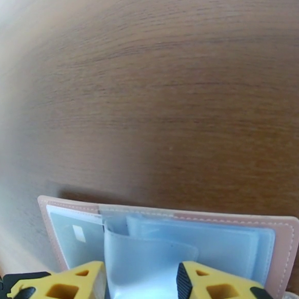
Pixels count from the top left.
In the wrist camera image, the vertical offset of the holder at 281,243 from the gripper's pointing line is 1.8 cm up.
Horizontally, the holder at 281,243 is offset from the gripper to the right.
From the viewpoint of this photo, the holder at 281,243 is 7.4 cm away.
